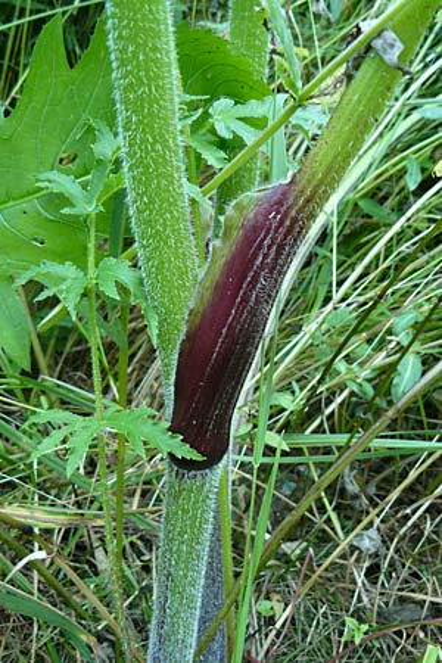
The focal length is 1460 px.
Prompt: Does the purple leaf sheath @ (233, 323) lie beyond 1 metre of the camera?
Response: Nope.

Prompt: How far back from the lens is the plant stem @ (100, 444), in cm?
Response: 59.4 centimetres.

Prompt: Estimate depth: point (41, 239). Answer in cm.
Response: 66.9 centimetres.

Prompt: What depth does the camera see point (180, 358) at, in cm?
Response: 55.5 centimetres.

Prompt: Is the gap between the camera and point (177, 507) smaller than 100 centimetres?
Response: Yep.

